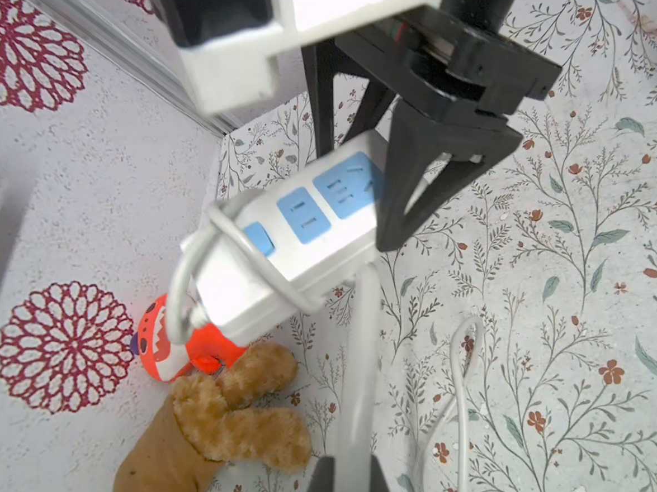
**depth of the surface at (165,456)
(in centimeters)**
46.4 centimeters

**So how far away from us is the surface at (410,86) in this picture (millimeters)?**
144 millimeters

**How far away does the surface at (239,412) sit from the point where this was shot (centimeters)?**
46.3 centimeters

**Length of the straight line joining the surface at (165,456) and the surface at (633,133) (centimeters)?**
61.5 centimeters

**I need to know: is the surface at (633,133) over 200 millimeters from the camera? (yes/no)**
yes

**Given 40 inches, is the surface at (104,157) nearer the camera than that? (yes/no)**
yes

